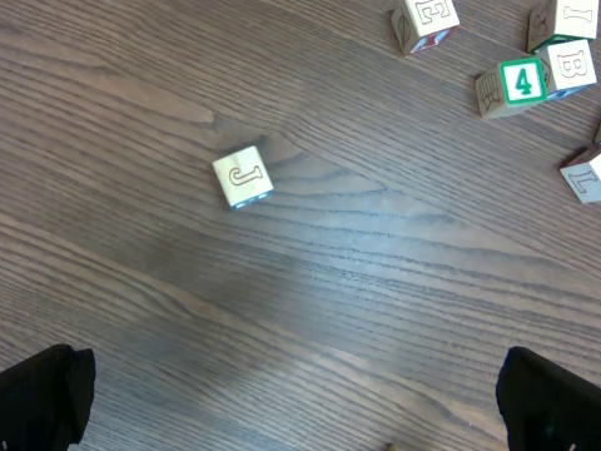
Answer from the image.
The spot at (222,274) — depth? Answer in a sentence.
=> Looking through the camera, the spot at (222,274) is about 27.9 cm away.
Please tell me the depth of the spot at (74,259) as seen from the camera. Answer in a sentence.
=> The distance from the camera to the spot at (74,259) is 26.9 cm.
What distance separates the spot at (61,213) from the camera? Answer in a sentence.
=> Seen from the camera, the spot at (61,213) lies at a depth of 27.0 cm.
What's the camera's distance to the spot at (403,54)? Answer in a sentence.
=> Measured from the camera, the spot at (403,54) is 30.1 cm away.
